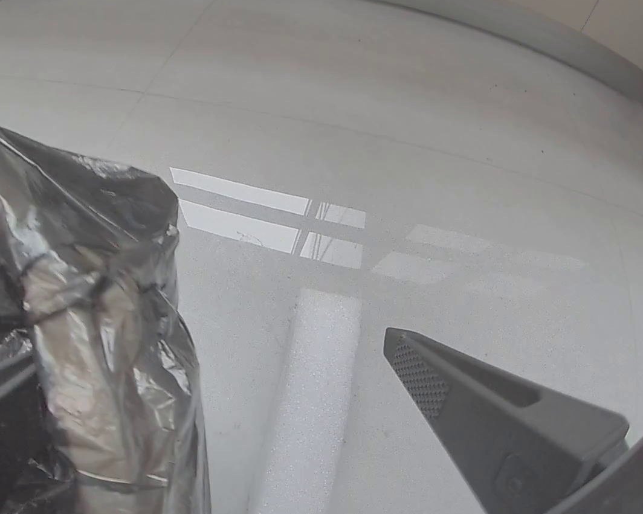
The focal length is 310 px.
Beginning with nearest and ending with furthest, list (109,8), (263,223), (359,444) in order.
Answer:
(359,444) → (263,223) → (109,8)

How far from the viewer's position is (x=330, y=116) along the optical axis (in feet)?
1.361

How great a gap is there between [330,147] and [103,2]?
2.181ft

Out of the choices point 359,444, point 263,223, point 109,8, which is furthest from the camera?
point 109,8

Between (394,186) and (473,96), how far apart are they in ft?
0.930

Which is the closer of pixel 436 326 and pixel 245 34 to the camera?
pixel 436 326

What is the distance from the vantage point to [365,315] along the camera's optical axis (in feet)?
1.061

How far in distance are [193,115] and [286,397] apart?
14.10 inches

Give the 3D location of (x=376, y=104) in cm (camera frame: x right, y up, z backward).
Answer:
(9.2, 22.1, -44.1)

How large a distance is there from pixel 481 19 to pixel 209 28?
633mm

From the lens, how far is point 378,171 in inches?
15.48

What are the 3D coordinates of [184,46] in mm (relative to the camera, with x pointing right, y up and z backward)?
(-224, 361, -422)

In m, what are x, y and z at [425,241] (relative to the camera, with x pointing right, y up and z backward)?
(0.119, 0.014, -0.369)

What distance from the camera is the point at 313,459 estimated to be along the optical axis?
0.875 ft

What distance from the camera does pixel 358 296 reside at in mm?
329

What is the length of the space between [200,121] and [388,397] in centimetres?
38.9

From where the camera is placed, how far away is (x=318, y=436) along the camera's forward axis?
0.275 metres

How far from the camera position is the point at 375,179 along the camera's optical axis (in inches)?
15.27

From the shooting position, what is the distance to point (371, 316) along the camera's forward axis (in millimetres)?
325

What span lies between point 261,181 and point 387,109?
0.233 m

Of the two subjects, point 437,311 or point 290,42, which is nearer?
point 437,311

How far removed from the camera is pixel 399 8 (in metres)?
0.594
